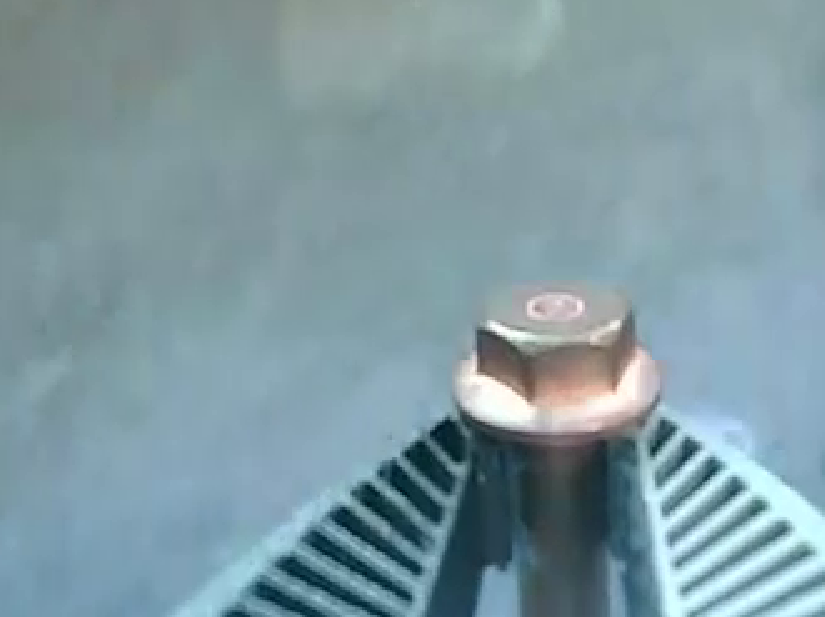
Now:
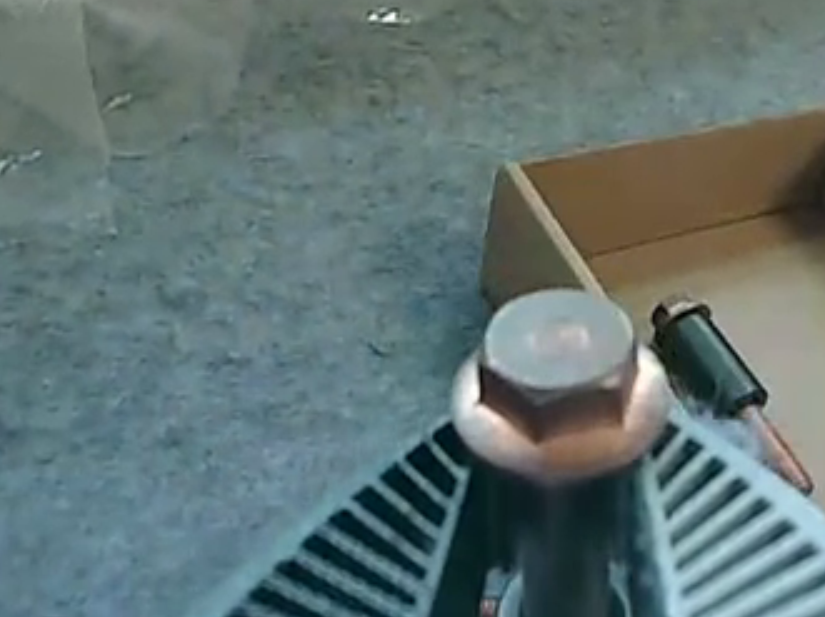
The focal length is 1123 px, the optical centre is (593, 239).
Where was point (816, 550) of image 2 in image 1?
on the gripper
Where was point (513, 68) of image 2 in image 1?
out of view
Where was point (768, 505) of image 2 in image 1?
on the gripper
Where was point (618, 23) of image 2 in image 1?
out of view
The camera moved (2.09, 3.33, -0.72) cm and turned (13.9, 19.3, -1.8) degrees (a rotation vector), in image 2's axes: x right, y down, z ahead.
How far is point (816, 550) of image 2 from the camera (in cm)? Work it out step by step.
In image 1: it moves with the camera, so can't triangulate
Depth by eye: about 9.7 cm
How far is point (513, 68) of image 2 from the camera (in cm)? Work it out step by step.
In image 1: out of view, so can't triangulate
Depth by eye: about 48.2 cm
